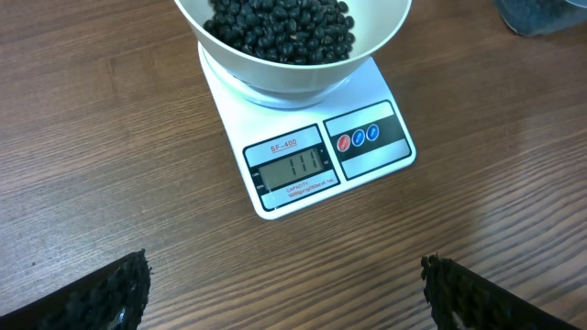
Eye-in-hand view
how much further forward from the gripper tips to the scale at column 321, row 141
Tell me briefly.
About 16.6 centimetres.
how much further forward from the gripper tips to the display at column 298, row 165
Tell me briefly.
About 15.1 centimetres.
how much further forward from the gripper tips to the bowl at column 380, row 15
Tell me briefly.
About 19.1 centimetres.
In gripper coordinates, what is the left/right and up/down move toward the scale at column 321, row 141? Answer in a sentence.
It's 2.3 centimetres right and 2.1 centimetres down in the gripper's frame.
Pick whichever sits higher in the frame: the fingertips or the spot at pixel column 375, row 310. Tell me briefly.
The fingertips are higher in the frame.
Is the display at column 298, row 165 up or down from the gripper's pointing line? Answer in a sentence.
Go down.
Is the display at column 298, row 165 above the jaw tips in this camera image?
Yes.
